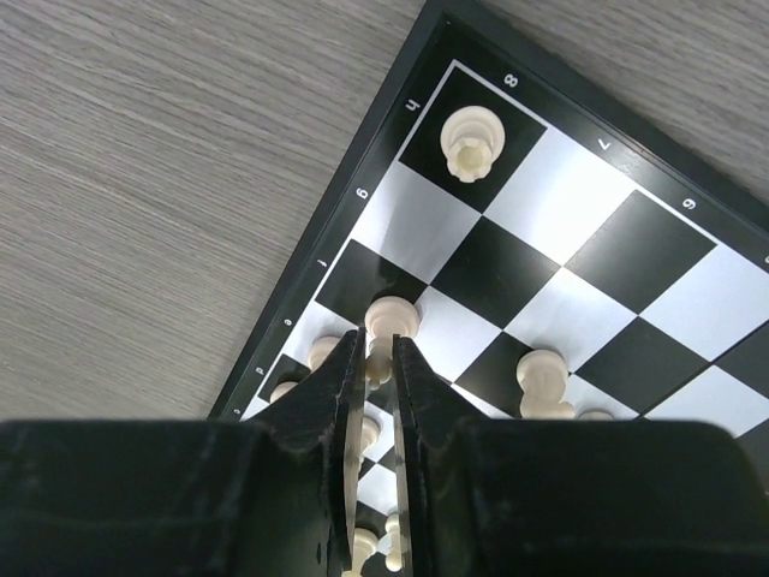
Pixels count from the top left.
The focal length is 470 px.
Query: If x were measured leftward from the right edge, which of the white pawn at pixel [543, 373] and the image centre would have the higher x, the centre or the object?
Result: the centre
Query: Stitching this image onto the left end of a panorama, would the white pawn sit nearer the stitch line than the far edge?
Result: yes
